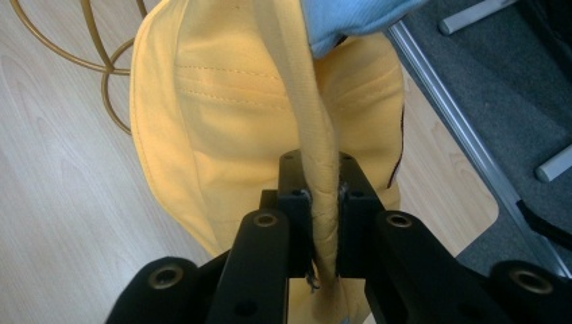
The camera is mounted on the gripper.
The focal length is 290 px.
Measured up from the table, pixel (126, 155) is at 0.0 cm.
